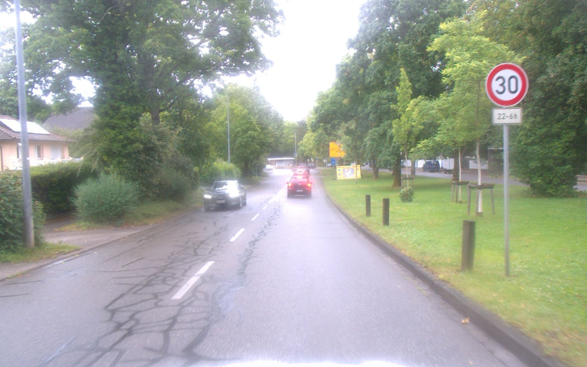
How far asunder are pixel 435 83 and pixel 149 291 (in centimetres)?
3587

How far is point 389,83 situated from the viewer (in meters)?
38.4

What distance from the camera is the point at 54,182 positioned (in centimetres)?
2016

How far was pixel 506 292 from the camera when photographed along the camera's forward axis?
5.85 metres

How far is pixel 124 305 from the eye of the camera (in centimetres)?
623

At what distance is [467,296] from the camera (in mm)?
5974

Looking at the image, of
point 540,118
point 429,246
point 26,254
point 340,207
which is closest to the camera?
point 429,246

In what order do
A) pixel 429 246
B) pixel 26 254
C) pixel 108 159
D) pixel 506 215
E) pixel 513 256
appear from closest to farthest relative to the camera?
pixel 513 256
pixel 429 246
pixel 26 254
pixel 506 215
pixel 108 159

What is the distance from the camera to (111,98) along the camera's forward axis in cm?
1835

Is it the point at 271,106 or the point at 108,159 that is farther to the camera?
the point at 271,106

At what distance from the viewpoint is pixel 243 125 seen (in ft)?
182

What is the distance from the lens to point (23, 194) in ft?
38.2

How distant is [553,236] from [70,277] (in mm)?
10420

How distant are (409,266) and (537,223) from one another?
7.37 meters

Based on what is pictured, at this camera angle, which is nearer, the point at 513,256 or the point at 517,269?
the point at 517,269

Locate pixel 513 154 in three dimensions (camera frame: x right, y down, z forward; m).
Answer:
(11.26, -1.42, 25.31)

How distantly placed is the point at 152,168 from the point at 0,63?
21.2 ft

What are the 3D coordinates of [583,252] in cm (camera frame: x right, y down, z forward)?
(550, 125, 936)

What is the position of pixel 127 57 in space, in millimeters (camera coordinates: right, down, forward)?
(-5774, -4169, 17320)

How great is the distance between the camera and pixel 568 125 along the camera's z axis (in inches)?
979

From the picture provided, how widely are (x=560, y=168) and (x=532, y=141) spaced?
186cm

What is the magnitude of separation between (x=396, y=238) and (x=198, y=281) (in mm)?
5143

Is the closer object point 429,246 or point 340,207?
point 429,246
